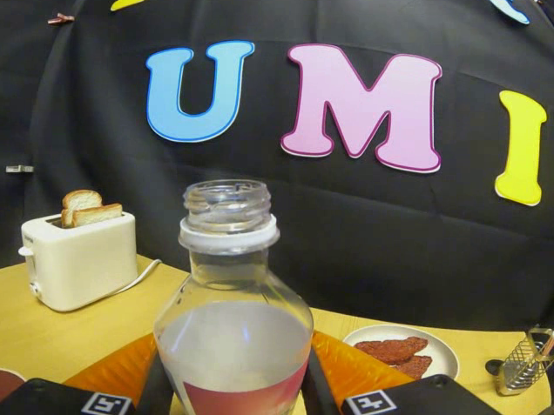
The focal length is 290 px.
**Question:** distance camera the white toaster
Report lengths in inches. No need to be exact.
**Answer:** 15 inches

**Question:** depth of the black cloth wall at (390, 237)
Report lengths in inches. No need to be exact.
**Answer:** 22 inches

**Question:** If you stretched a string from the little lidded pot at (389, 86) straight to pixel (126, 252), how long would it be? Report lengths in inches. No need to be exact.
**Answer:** no little lidded pot in view

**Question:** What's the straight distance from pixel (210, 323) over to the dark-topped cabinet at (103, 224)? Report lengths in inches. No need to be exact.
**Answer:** can't see any dark-topped cabinet

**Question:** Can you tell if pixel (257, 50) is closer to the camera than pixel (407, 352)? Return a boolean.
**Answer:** false

